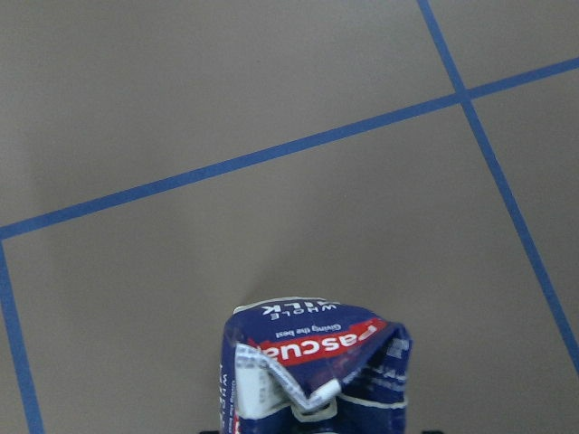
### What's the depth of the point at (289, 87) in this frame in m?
0.35

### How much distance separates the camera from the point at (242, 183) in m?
0.33

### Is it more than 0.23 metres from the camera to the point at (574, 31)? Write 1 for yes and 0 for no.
1

